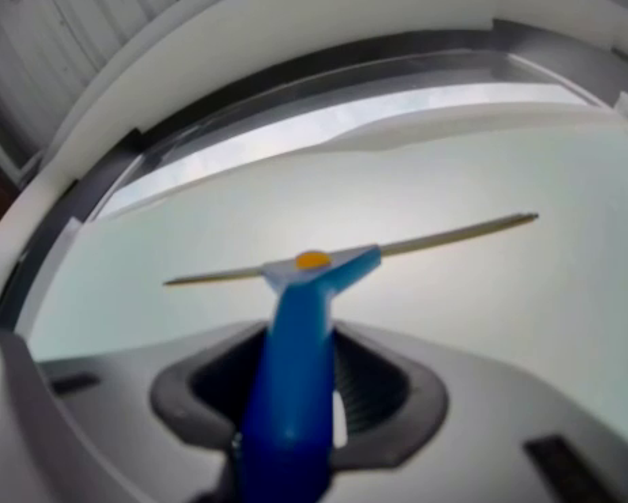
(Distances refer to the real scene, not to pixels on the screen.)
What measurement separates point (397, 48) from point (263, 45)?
459 mm

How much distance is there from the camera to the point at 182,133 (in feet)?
2.210

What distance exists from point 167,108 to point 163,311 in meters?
0.948

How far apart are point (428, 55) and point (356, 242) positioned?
2.497ft

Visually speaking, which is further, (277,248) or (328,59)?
(328,59)

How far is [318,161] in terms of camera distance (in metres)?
0.248

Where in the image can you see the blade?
[428,239]

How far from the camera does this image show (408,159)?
0.206 metres

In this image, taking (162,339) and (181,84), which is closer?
(162,339)

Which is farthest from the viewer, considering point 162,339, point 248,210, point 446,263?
point 248,210

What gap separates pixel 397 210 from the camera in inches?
7.02

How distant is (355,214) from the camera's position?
18.9cm

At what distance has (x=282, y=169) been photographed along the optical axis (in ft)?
0.859

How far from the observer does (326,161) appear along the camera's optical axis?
24.3cm

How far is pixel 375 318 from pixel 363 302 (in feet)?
0.048

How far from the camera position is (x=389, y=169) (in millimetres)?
207

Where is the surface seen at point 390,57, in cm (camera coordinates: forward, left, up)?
(46.9, -26.5, 61.1)

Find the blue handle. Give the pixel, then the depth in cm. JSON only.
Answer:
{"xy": [297, 356], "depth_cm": 8.6}

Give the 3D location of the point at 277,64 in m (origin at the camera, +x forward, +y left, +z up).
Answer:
(0.536, 0.118, 0.656)
